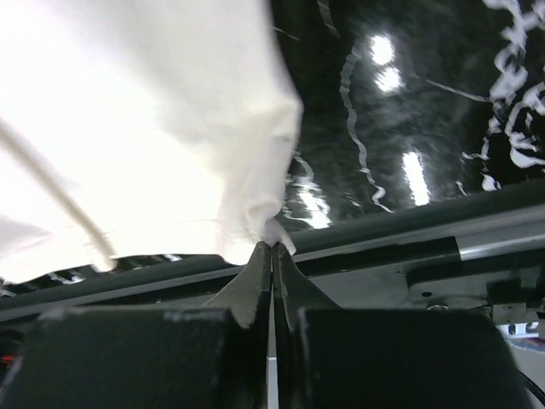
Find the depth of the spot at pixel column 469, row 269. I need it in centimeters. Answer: 19 cm
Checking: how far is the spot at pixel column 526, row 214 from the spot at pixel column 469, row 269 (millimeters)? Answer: 42 mm
